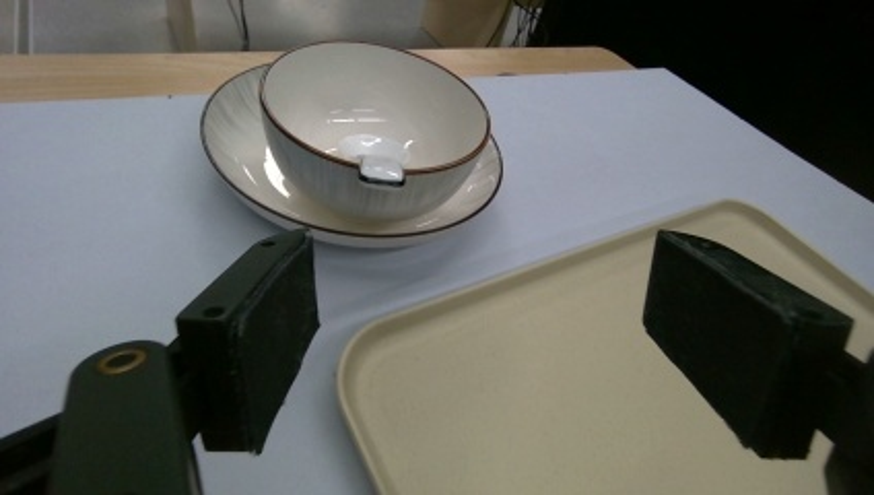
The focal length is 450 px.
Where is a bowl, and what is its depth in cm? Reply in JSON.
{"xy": [378, 126], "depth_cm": 28.0}
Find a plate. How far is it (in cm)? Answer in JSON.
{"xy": [231, 130], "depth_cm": 26.1}
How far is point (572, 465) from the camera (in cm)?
19.6
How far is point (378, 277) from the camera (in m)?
0.243
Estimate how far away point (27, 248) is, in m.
0.207
